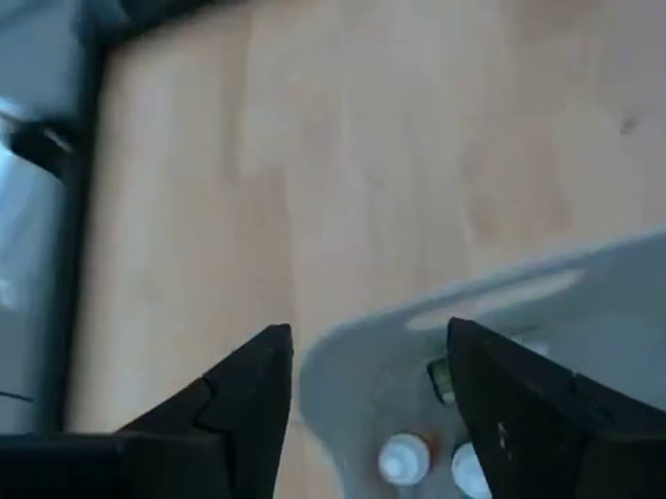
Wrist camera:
### What depth does the camera see the spot at pixel 224,325 at? Reply in plain English.
0.232 m, roughly.

### What's the camera depth reading for the spot at pixel 593,329? Reply in plain English.
It's roughly 0.171 m from the lens.

### Could you estimate how much farther the spot at pixel 231,69 is from the camera than the spot at pixel 493,65? Reply in plain English.
Looks like 0.064 m.

### closest to cam between the spot at pixel 237,81 and the spot at pixel 590,142? Reply in plain English.
That's the spot at pixel 590,142.

